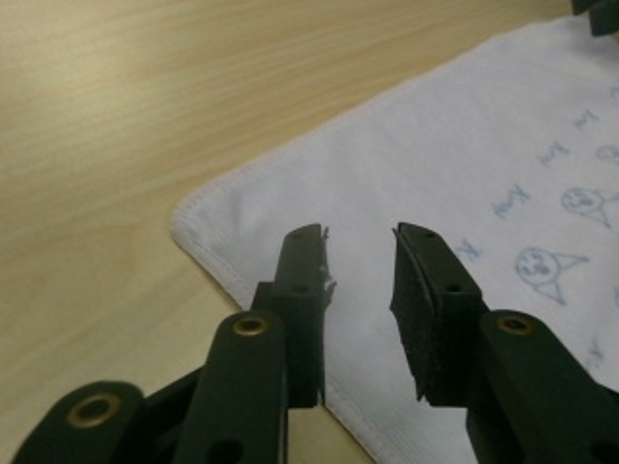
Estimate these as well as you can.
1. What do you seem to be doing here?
I seem to be reaching toward a cloth with my gripper open, perhaps to pick it up or fold it.
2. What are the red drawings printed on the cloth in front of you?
The drawings are blue rather than red, and they look like simple cartoon faces with pointed shapes attached.
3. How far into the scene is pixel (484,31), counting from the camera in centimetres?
30.7 cm
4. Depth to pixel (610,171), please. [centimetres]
22.0 cm
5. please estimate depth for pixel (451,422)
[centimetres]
11.9 cm
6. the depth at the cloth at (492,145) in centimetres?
22.2 cm
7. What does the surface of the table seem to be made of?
It seems to be made of wood or a wood-look laminate, with a light grain.
